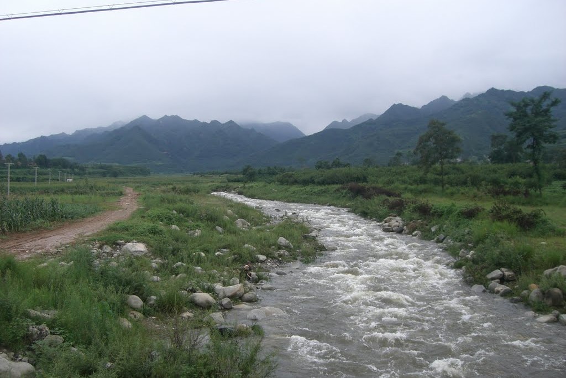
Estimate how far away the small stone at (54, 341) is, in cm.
579.7
